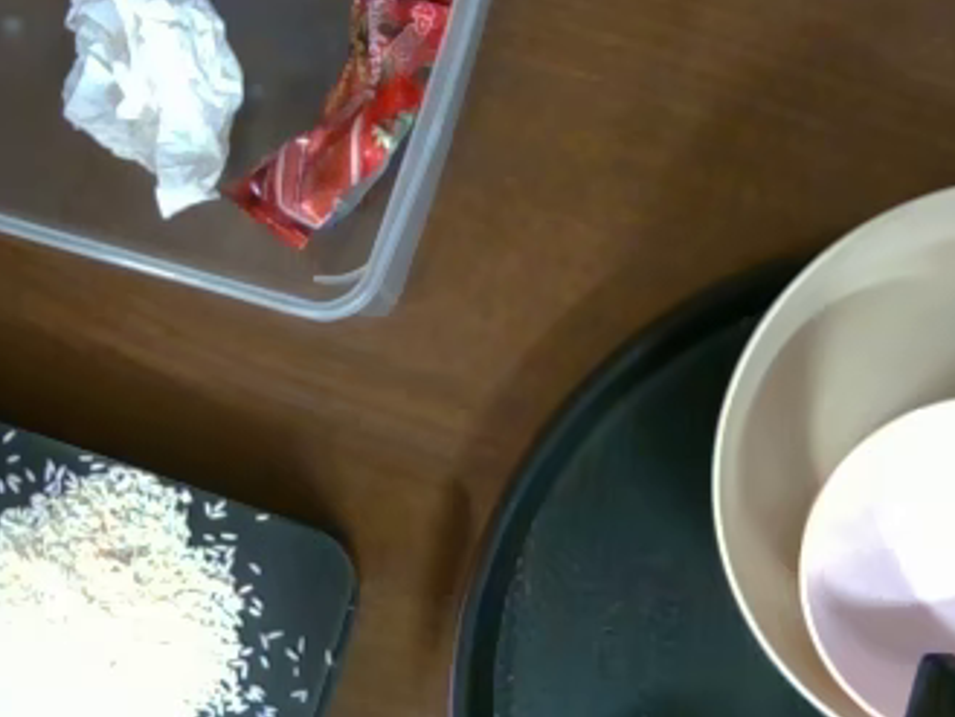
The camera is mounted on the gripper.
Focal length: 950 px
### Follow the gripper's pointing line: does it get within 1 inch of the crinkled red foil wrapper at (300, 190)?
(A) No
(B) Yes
(A)

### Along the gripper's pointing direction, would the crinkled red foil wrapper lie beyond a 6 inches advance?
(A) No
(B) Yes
(B)

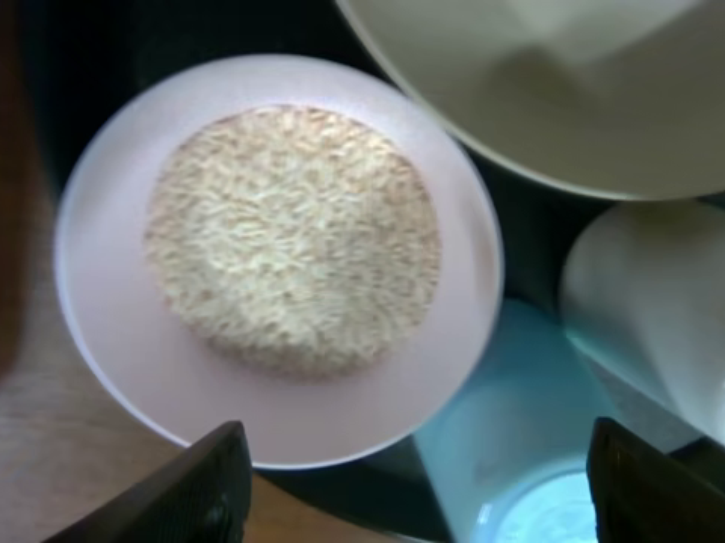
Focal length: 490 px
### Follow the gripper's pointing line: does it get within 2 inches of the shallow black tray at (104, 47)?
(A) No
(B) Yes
(A)

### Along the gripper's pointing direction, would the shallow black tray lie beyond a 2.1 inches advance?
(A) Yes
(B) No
(A)

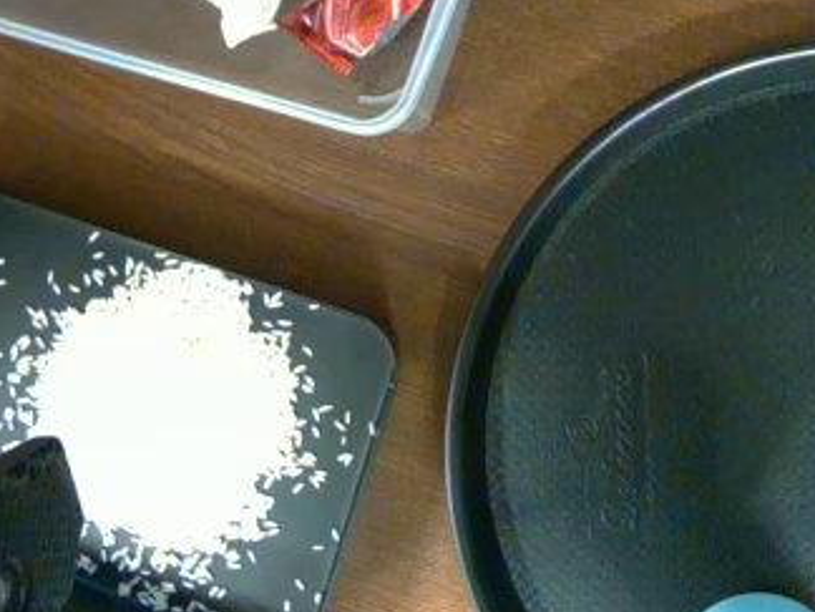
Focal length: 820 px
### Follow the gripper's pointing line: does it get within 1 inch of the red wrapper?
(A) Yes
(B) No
(B)

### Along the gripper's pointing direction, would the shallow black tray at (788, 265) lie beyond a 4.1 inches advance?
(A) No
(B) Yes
(B)

